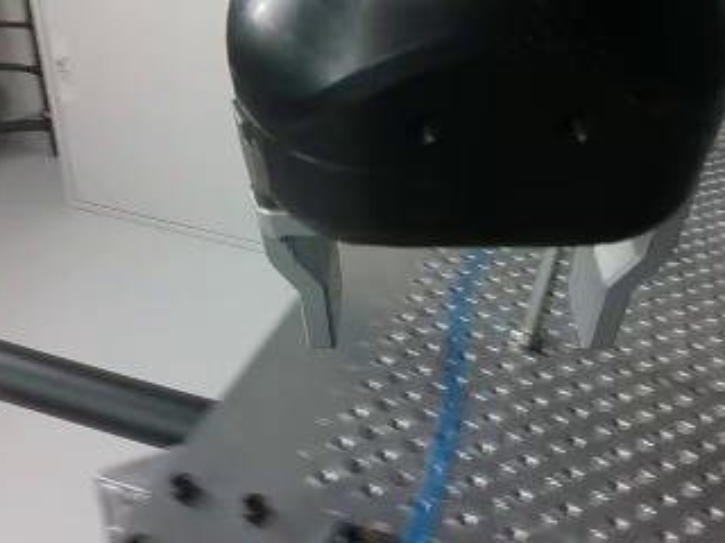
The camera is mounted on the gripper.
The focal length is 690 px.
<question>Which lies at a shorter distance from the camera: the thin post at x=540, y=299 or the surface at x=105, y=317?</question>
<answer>The thin post at x=540, y=299.</answer>
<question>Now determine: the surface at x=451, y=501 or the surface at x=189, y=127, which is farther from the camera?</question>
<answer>The surface at x=189, y=127.</answer>
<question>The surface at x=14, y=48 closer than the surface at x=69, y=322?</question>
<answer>No.</answer>
